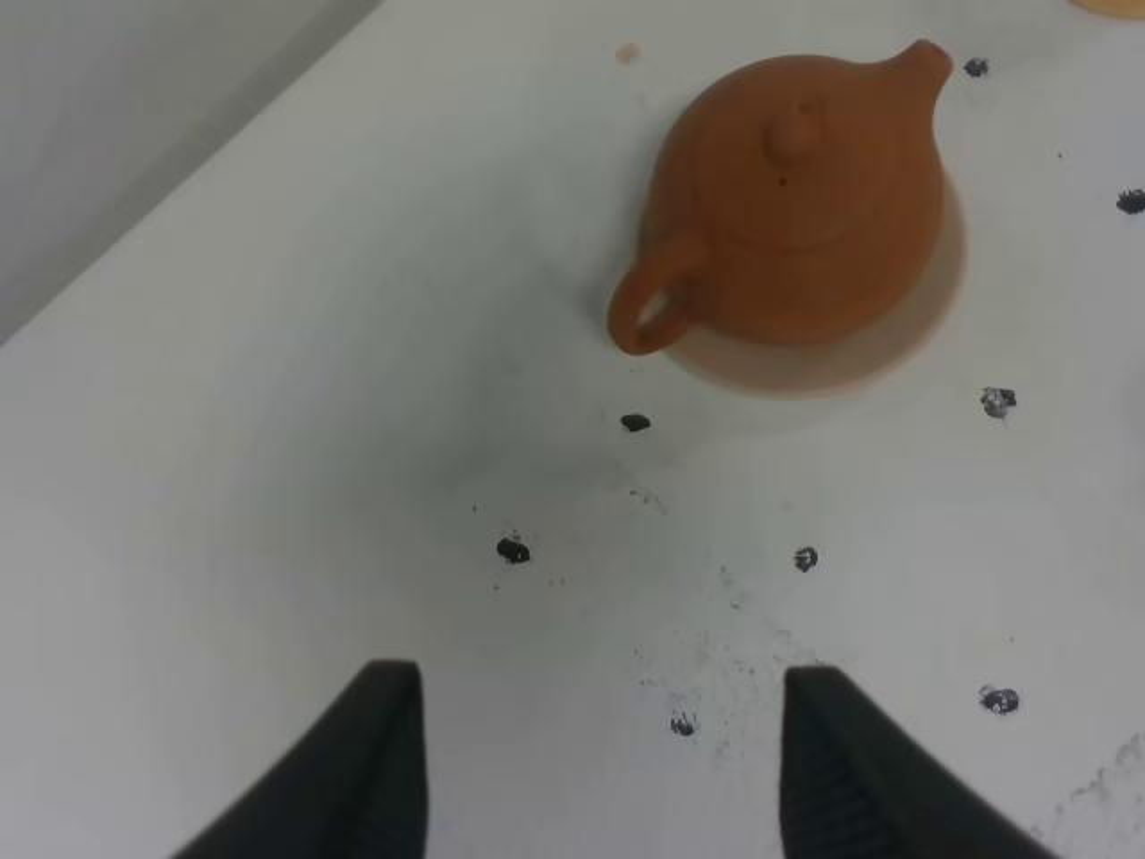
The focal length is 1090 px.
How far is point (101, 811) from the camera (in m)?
0.37
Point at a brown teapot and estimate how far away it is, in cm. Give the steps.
Pixel: (793, 213)
Edges: (647, 205), (941, 189)
Span in the image = √((941 − 647)² + (205 − 189)²) = 294 px
True span ≈ 9.1 cm
Distance from the camera = focal length × true span ÷ span in the image = 1090 × 9.1 ÷ 294 = 33.7 cm
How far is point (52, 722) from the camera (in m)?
0.39
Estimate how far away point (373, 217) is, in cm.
42.8
